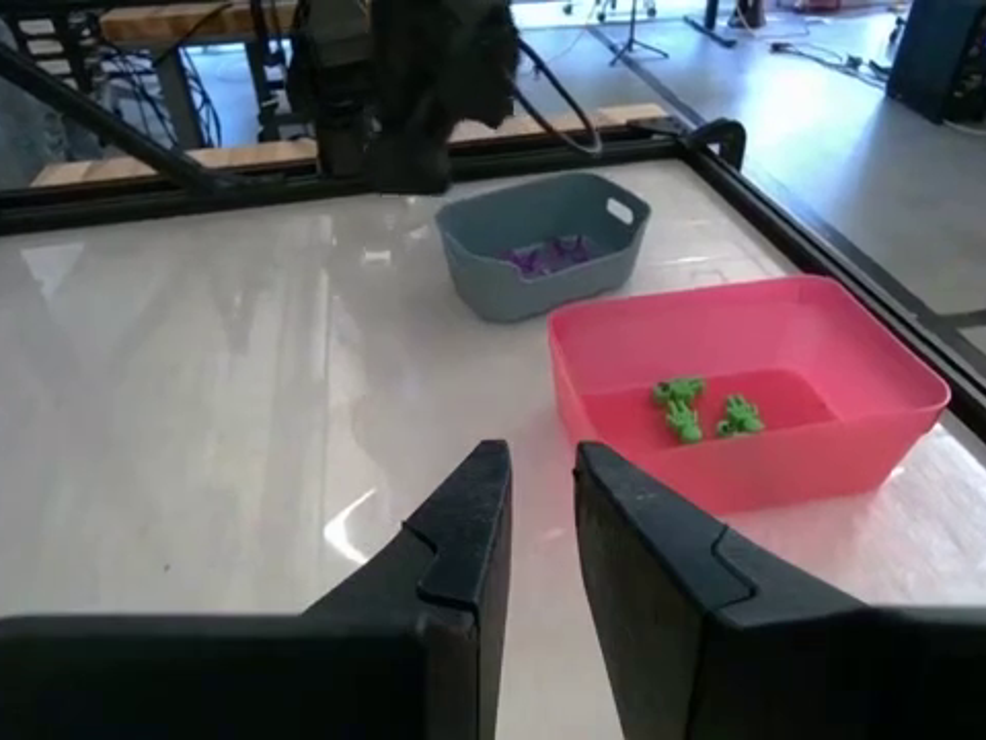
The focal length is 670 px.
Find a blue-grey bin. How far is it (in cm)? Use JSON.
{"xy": [576, 204], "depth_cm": 55.5}
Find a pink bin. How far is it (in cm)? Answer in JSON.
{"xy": [781, 342], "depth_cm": 43.3}
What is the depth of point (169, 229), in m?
0.648
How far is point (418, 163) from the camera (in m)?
0.499
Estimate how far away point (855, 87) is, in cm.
373.1
